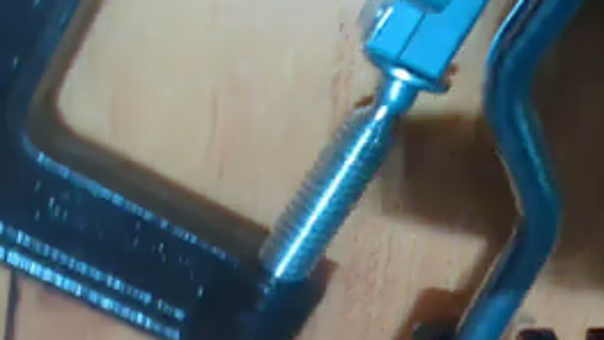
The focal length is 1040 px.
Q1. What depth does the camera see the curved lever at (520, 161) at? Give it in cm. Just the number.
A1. 24.5

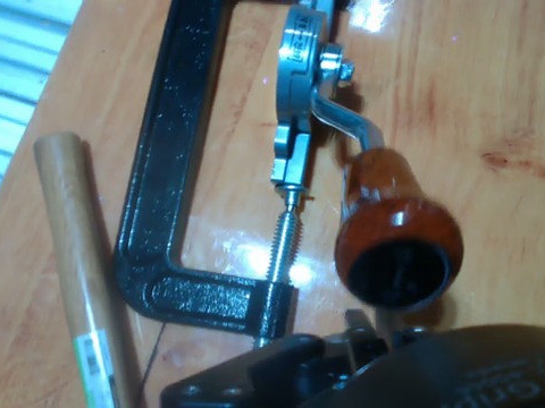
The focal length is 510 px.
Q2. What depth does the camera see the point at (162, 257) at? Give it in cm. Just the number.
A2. 36.6

